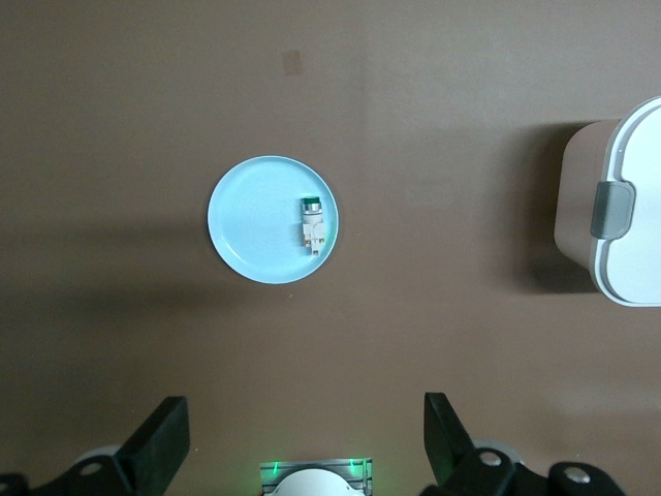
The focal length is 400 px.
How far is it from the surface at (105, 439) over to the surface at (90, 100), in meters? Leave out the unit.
0.543
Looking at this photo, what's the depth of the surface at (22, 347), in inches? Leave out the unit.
24.6
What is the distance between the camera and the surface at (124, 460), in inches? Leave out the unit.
4.5
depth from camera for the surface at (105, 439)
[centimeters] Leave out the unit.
67.3
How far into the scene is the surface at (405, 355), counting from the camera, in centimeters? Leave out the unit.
64.8
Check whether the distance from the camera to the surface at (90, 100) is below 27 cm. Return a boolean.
false
